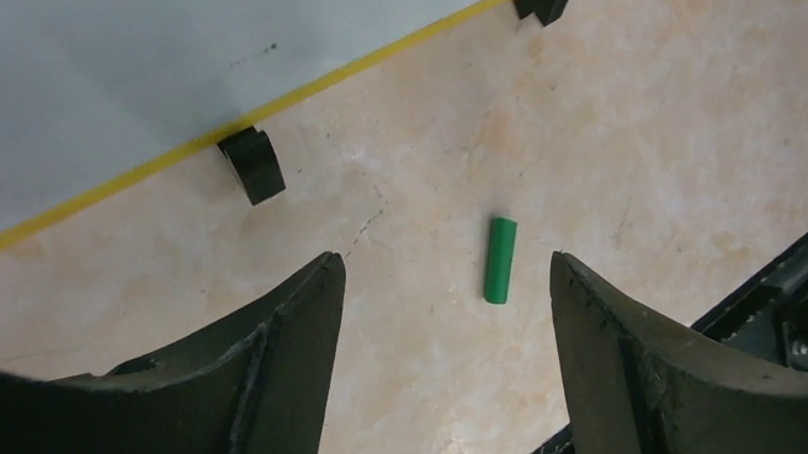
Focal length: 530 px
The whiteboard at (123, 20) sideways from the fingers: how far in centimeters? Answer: left 6.9 centimetres
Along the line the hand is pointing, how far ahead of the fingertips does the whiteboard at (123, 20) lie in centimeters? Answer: 2.0 centimetres
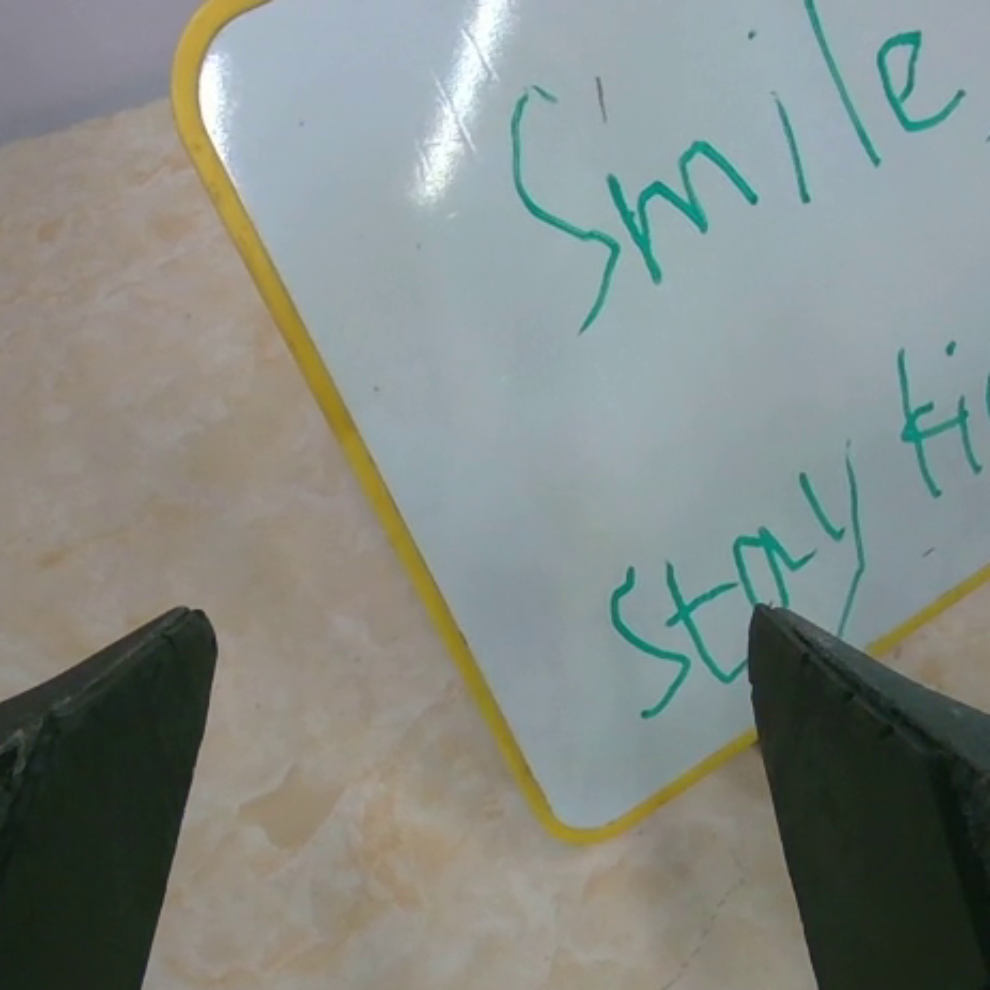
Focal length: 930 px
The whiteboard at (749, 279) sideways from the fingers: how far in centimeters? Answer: right 8.0 centimetres
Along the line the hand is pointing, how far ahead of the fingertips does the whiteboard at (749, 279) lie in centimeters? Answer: 15.0 centimetres
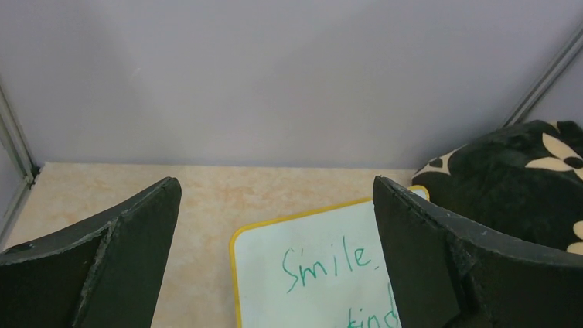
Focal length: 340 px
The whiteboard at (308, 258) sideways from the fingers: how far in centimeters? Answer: right 4.5 centimetres
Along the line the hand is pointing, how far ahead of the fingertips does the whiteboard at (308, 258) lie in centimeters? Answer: 9.9 centimetres
